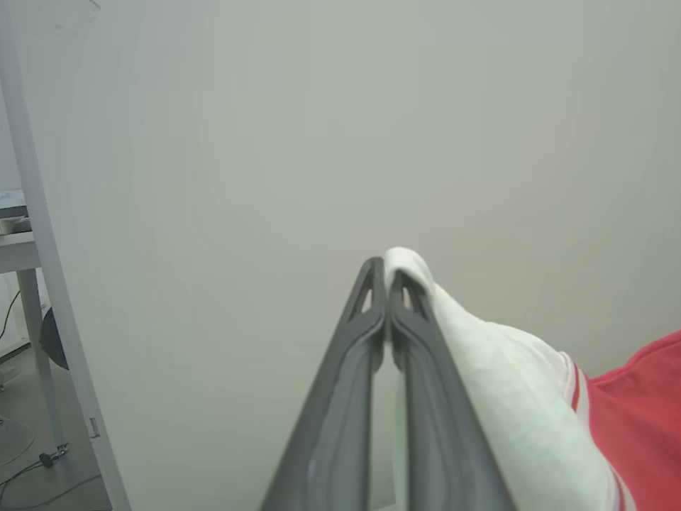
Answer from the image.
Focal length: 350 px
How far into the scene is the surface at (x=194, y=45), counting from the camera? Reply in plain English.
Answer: About 20.2 in.
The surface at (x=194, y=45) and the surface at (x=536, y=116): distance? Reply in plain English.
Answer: Just about 22.4 in.
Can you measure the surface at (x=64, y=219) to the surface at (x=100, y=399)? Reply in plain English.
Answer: ~11.2 in
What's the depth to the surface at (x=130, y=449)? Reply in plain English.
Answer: Around 23.2 in.
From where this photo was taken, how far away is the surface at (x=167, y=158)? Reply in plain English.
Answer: 21.0 in or so.
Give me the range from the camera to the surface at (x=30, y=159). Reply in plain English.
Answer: The camera is 20.5 in from the surface at (x=30, y=159).
